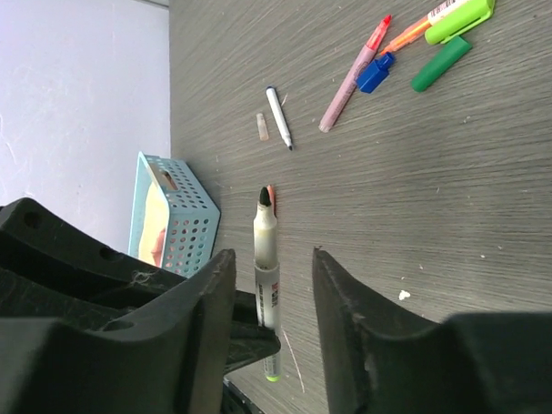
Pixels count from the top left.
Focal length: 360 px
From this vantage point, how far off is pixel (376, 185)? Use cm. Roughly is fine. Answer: 29 centimeters
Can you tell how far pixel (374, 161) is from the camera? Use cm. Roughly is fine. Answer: 29 centimeters
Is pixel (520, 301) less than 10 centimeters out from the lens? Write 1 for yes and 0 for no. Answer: 0
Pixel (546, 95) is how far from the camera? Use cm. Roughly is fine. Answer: 19 centimeters
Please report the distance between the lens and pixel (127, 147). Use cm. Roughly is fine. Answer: 77 centimeters
